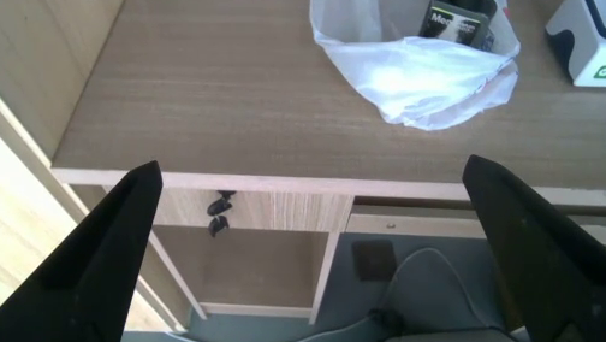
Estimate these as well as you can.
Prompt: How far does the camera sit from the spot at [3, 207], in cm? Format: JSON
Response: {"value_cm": 41.3}

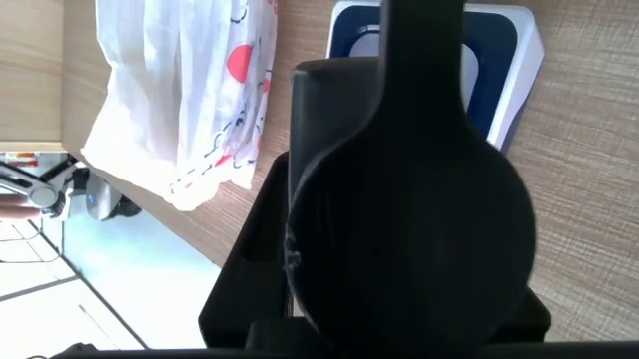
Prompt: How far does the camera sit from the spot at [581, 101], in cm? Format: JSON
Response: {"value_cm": 16.5}

